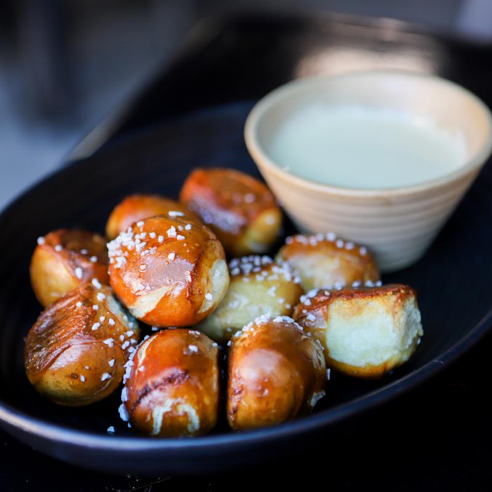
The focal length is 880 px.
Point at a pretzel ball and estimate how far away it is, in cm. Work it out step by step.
Position in the image: (363, 326)
Opposite edges: (294, 318), (422, 334)
Apparent span = √((422 − 294)² + (334 − 318)²) = 129 px
True span ≈ 4.0 cm
Depth = focal length × true span ÷ apparent span = 880 × 4.0 ÷ 129 = 27.3 cm
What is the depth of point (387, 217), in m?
0.312
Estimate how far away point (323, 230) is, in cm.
33.0
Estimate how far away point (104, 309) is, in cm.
27.7
